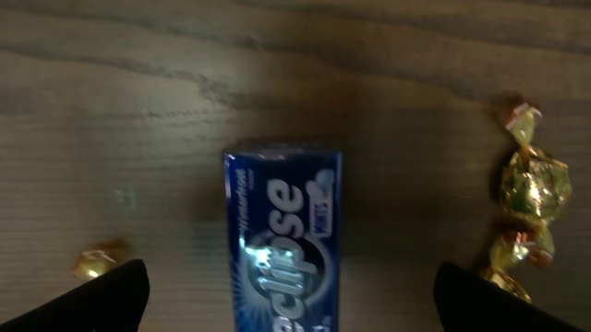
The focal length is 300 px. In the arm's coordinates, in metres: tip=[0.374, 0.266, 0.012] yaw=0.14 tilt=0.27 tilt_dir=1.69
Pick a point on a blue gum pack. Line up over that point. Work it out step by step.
Blue gum pack: at (283, 243)
Going straight down, the gripper lands at: (294, 261)
Error right in the picture ≈ -0.004 m
Error up in the picture ≈ 0.008 m
Picture right, in the arm's axes = (cos(yaw), sin(yaw)) = (cos(0.14), sin(0.14)) = (0.990, 0.140)
Picture up, in the arm's axes = (-sin(yaw), cos(yaw)) = (-0.140, 0.990)
Move = error right × picture right + error up × picture up = -0.004 × (0.990, 0.140) + 0.008 × (-0.140, 0.990) = (-0.005, 0.007) m
New position = tip + move = (0.374, 0.266) + (-0.005, 0.007) = (0.369, 0.273) m
Length of the move = √((-0.005)² + 0.007²) = 0.009 m
Already lined up (within 0.02 m)? 0.009 < 0.02, so yes
